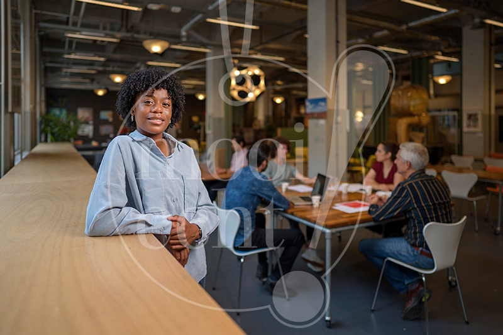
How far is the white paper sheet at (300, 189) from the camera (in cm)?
426.4
